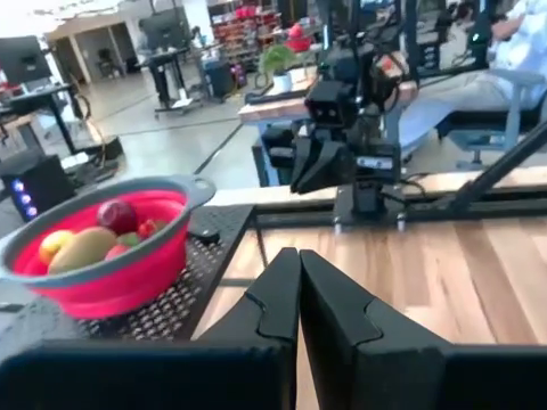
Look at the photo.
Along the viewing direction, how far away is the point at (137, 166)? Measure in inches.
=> 152.5 in, roughly.
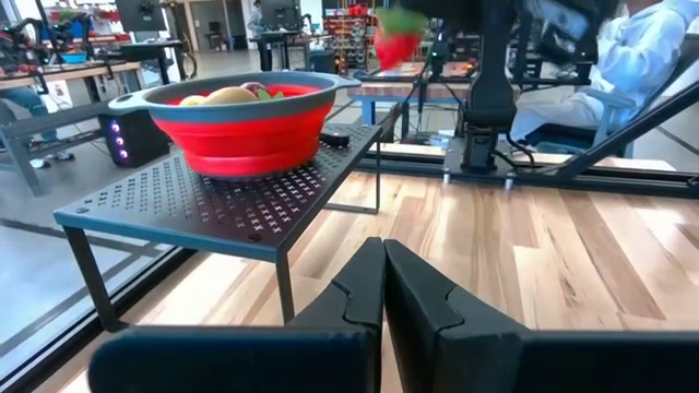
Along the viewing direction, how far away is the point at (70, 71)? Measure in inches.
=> 107.6 in, roughly.
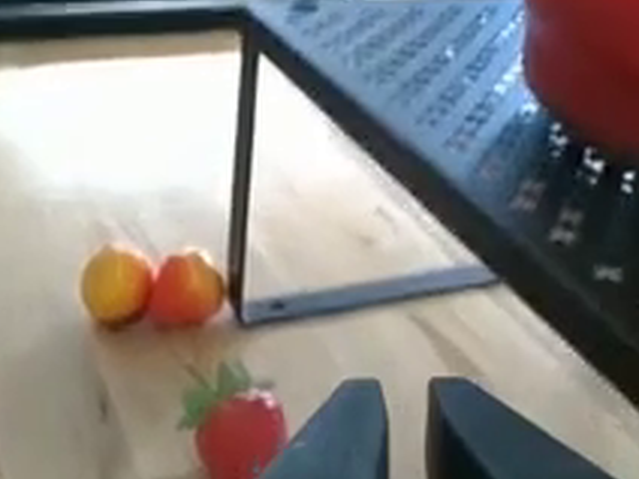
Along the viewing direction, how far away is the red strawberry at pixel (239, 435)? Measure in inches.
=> 12.5 in, roughly.
